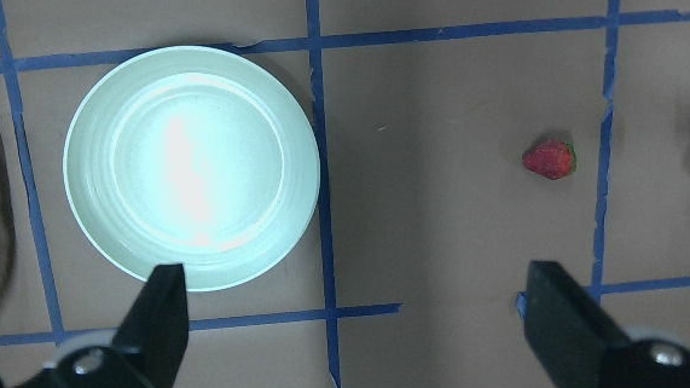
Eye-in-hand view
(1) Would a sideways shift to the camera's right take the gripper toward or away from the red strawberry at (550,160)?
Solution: toward
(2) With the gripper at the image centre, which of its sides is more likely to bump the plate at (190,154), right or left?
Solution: left
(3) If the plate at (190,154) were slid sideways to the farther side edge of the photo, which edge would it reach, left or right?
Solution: right
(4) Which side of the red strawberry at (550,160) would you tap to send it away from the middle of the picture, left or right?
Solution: left
